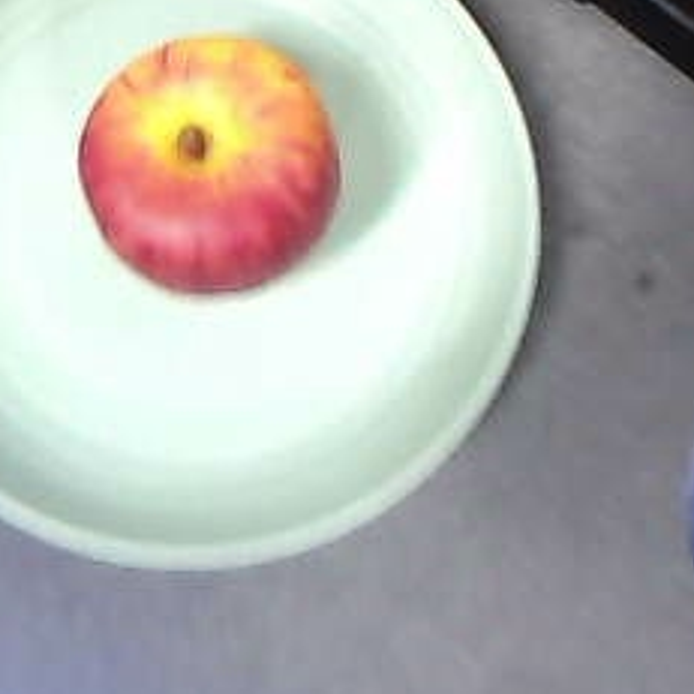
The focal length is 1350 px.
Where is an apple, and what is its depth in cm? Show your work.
Pixel: (208, 157)
Endpoints: (79, 163), (337, 163)
Size in pixels = 337 - 79 = 258 px
True size ≈ 6.7 cm
Distance from the camera = focal length · true size / size in pixels = 1350 · 6.7 / 258 = 35.1 cm
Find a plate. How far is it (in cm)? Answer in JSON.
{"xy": [142, 425], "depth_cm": 39.6}
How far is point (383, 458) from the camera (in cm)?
38.2
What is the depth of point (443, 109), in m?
0.399
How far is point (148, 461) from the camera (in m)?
0.393
